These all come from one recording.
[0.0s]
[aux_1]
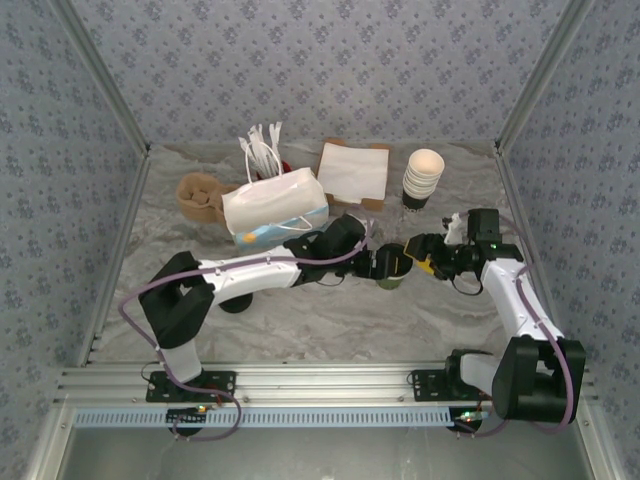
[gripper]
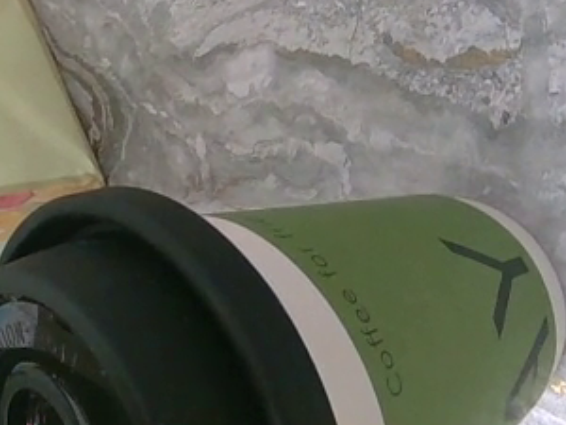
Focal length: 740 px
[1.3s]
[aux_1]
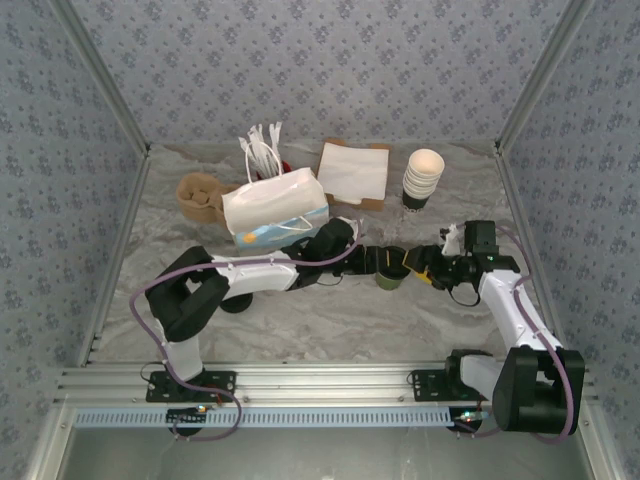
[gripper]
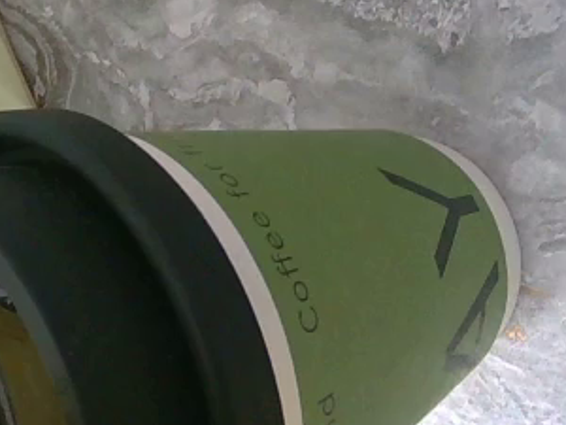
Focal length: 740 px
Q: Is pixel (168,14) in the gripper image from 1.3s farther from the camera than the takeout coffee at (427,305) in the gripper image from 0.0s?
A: yes
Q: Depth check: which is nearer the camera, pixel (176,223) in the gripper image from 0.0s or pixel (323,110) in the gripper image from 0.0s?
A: pixel (176,223) in the gripper image from 0.0s
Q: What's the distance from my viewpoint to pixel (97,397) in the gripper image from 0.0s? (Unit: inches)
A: 4.2
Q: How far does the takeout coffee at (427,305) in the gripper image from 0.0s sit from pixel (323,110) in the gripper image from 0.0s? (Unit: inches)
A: 4.2
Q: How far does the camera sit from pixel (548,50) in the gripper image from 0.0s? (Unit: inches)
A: 7.2
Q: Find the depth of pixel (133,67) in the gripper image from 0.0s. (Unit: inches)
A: 11.5
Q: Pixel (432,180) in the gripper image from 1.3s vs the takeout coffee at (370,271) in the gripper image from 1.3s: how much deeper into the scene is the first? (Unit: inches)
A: 1.3
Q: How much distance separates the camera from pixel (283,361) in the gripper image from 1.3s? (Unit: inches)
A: 3.7
